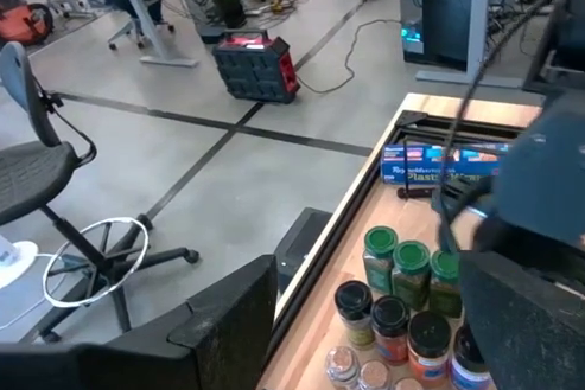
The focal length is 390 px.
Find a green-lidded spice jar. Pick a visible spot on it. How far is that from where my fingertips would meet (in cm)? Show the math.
Where the fingertips would meet: at (365, 269), depth ≈ 11.0 cm
Green-lidded spice jar: at (411, 275), depth ≈ 47.0 cm
Forward = object depth - fingertip depth = 47.0 - 11.0 = 36.0 cm
Right of the fingertips ≈ 8.9 cm
Down from the fingertips ≈ 7.1 cm
Distance = √(forward² + right² + down²) = √(36.0² + 8.9² + 7.1²) = 37.8 cm
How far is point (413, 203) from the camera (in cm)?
67.0
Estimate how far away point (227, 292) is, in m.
0.078
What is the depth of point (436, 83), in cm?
247.1
